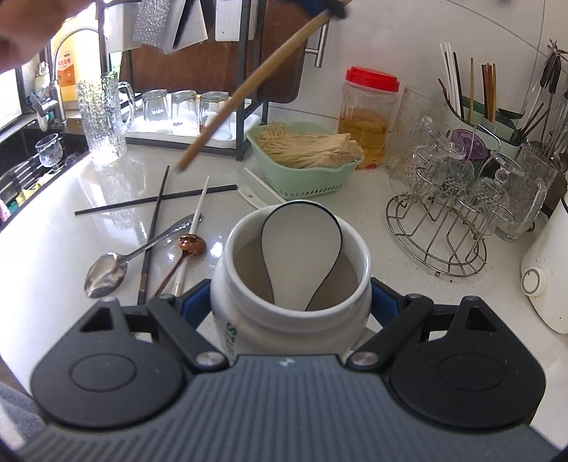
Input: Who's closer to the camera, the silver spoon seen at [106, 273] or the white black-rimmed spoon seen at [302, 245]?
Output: The white black-rimmed spoon is nearer.
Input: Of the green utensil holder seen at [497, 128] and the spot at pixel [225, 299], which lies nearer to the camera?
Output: The spot at pixel [225, 299], it seems.
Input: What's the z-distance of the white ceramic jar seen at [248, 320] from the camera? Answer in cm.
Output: Around 8.1 cm.
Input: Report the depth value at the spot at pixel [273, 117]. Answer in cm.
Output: It's 53.2 cm away.
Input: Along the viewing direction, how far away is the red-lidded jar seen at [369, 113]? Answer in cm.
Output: 39.0 cm from the camera.
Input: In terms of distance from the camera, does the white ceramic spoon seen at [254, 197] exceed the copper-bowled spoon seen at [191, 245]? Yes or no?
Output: Yes
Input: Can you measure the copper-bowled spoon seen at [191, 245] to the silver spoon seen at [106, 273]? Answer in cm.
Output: Roughly 10.0 cm.
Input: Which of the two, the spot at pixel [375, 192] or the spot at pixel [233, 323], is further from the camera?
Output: The spot at pixel [375, 192] is the more distant one.
